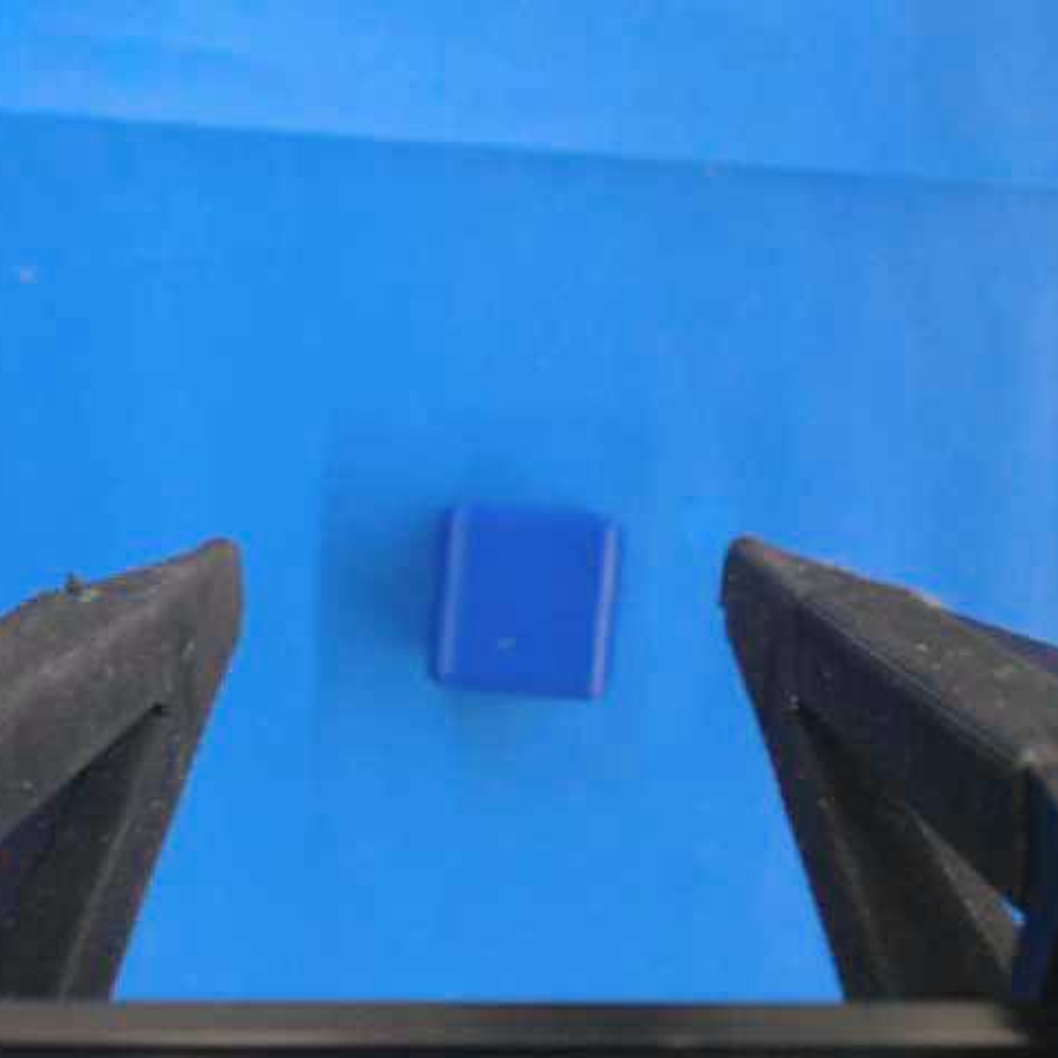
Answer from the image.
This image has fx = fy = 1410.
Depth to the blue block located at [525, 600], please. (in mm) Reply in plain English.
In camera coordinates, the blue block located at [525, 600] has a depth of 309 millimetres.

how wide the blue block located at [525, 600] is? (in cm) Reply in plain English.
For the blue block located at [525, 600], the width is 3.9 centimetres.

